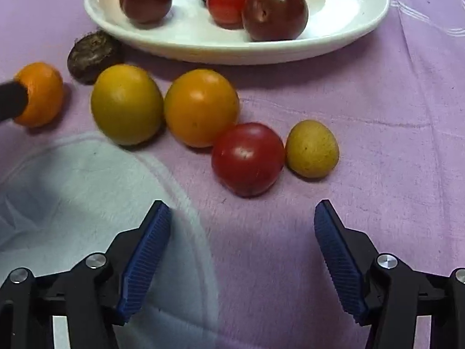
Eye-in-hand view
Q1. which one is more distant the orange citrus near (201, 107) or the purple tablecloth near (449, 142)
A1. I think the purple tablecloth.

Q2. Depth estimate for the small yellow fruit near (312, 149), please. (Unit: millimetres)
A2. The camera is 121 mm from the small yellow fruit near (312, 149).

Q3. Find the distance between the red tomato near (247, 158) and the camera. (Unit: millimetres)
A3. That's 114 mm.

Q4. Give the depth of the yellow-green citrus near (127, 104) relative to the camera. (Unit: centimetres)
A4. About 12.3 cm.

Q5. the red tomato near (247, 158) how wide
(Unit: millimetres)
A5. Something like 31 mm.

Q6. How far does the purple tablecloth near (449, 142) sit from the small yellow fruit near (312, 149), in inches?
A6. The distance is about 4.0 in.

